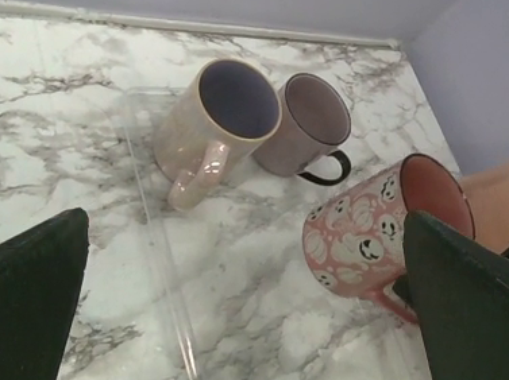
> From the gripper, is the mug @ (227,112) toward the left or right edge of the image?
Left.
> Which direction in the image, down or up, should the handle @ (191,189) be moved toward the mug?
Up.
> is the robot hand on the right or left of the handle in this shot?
Right.
